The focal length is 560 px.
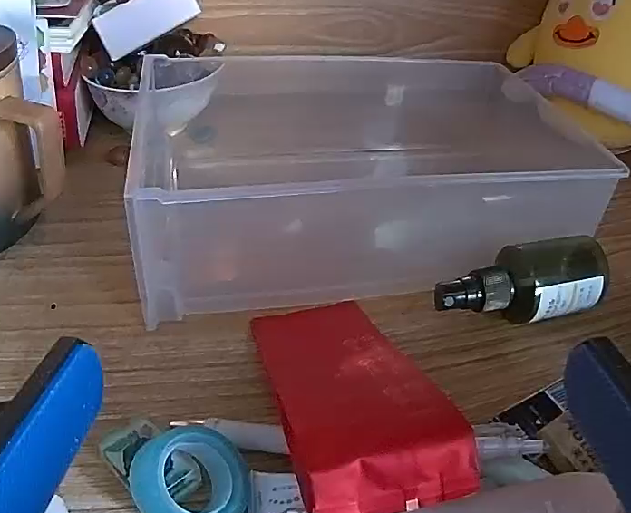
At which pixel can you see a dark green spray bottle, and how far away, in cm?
[544, 279], 25.5 cm

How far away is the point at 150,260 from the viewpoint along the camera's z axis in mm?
234

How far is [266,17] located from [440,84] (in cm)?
16.2

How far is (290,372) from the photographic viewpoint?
215 mm

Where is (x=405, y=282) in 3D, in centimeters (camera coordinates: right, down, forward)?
(4.6, 1.4, 28.6)

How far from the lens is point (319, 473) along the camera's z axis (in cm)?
15.6

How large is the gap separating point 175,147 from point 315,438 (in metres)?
0.258

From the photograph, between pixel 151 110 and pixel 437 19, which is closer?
pixel 151 110

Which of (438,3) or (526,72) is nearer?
(526,72)

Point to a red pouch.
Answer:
[363, 415]

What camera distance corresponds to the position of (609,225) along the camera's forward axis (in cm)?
35.9

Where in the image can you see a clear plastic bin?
[381,179]

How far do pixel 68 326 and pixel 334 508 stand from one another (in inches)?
6.46

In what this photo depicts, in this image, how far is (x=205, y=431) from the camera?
0.612 ft

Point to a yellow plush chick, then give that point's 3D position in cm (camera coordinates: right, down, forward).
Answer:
(607,34), at (23.1, -16.9, 37.0)

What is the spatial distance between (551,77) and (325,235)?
0.862ft

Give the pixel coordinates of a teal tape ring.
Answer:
[190, 479]

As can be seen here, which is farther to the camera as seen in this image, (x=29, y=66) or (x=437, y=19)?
(x=437, y=19)

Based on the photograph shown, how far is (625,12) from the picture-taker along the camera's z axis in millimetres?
358

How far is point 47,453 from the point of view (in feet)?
0.268

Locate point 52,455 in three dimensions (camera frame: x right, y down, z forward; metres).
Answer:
(-0.045, 0.035, 0.083)

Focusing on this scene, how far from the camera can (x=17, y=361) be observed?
9.14 inches
